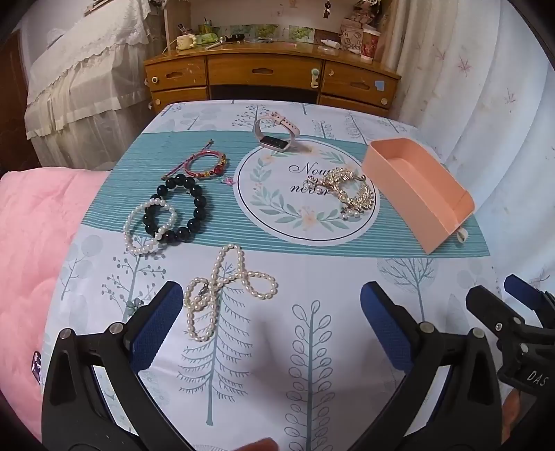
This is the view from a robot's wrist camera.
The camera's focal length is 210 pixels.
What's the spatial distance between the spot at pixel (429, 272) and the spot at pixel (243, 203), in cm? about 25.0 cm
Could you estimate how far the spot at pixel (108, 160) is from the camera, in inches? about 41.6 in
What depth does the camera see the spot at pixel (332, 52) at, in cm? about 75.2 cm
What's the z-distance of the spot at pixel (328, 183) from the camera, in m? about 0.278 m
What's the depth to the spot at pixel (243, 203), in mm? about 256 mm
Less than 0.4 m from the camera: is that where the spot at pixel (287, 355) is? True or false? true
